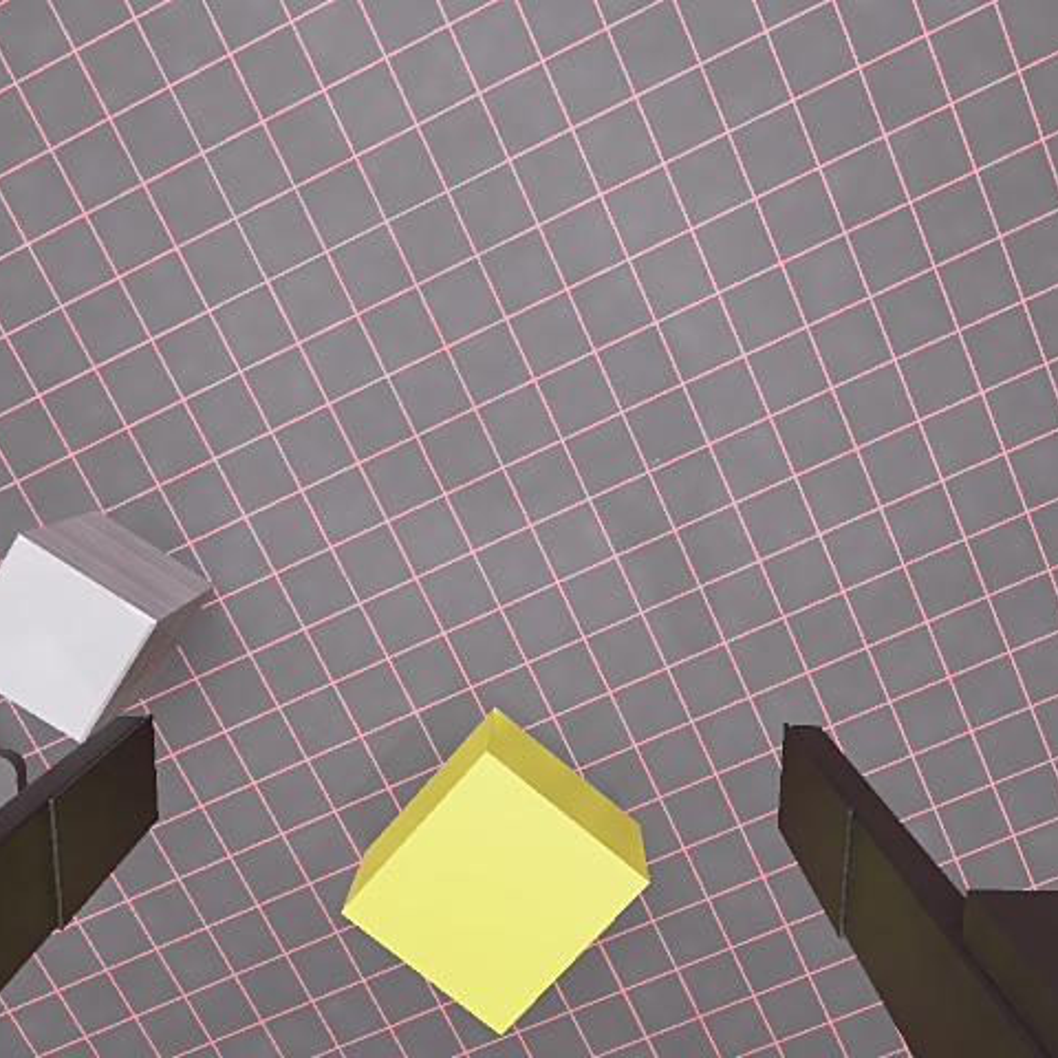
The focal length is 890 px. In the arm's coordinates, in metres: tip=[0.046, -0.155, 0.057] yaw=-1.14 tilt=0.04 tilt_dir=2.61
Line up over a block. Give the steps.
Block: pixel (499, 873)
Spot straight below the gripper: (489, 683)
Gap right in the picture ≈ 0.004 m
Gap up in the picture ≈ -0.033 m
Picture right, in the arm's axes = (cos(yaw), sin(yaw)) = (cos(-1.14), sin(-1.14)) = (0.418, -0.909)
Picture up, in the arm's axes = (-sin(yaw), cos(yaw)) = (0.909, 0.418)
Move = gap right · picture right + gap up · picture up = 0.004 · (0.418, -0.909) + (-0.033) · (0.909, 0.418) = (-0.028, -0.017) m
Target = tip + move = (0.046, -0.155) + (-0.028, -0.017) = (0.018, -0.172) m
Distance to move = √((-0.028)² + (-0.017)²) = 0.033 m
Lined up before moving (within 0.02 m)? 0.033 ≥ 0.02, so no
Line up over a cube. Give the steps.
Cube: pixel (80, 622)
Spot straight below the gripper: (489, 683)
Gap right in the picture ≈ -0.074 m
Gap up in the picture ≈ 0.021 m
Picture right, in the arm's axes = (cos(yaw), sin(yaw)) = (cos(-1.14), sin(-1.14)) = (0.418, -0.909)
Picture up, in the arm's axes = (-sin(yaw), cos(yaw)) = (0.909, 0.418)
Move = gap right · picture right + gap up · picture up = -0.074 · (0.418, -0.909) + 0.021 · (0.909, 0.418) = (-0.012, 0.076) m
Target = tip + move = (0.046, -0.155) + (-0.012, 0.076) = (0.034, -0.079) m
Distance to move = √((-0.012)² + 0.076²) = 0.077 m
Lined up before moving (within 0.02 m)? 0.077 ≥ 0.02, so no
